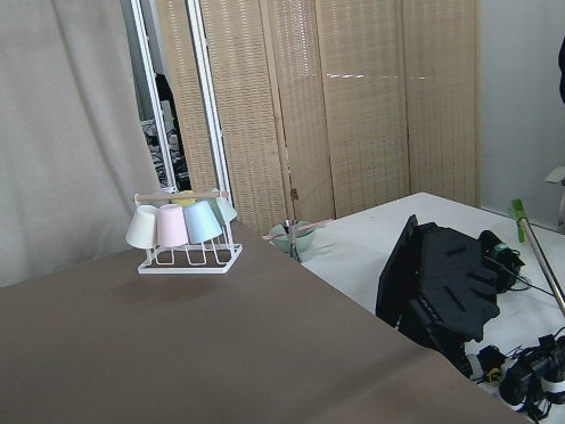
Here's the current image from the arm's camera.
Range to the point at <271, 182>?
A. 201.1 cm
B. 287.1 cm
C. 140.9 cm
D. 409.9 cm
A
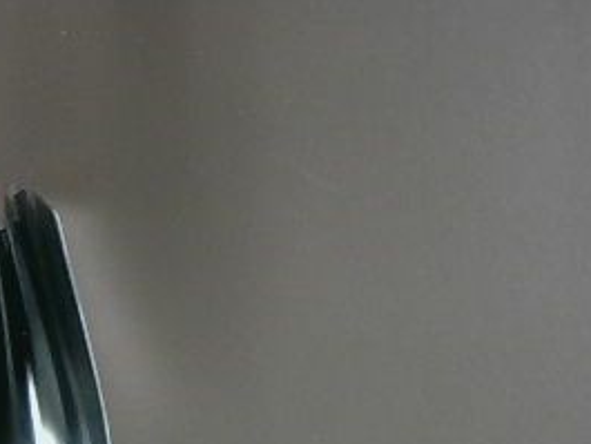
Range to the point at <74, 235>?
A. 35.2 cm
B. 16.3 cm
A
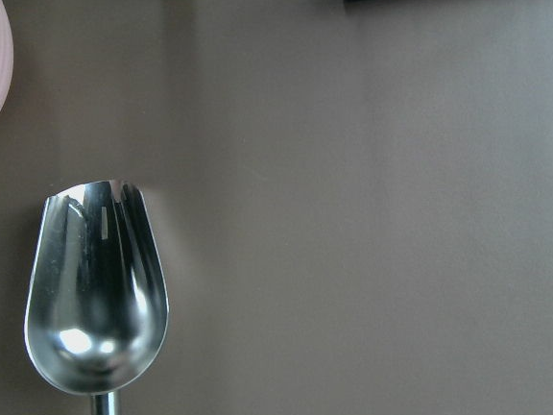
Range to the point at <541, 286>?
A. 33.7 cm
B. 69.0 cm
A
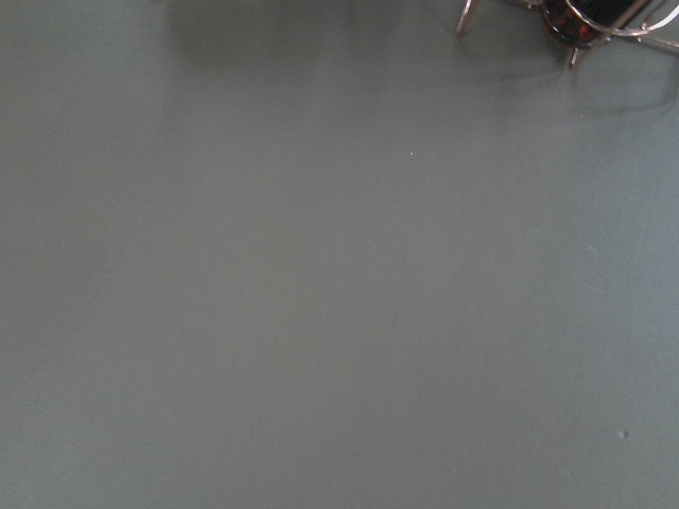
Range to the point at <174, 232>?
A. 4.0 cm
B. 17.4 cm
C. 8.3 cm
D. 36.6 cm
D
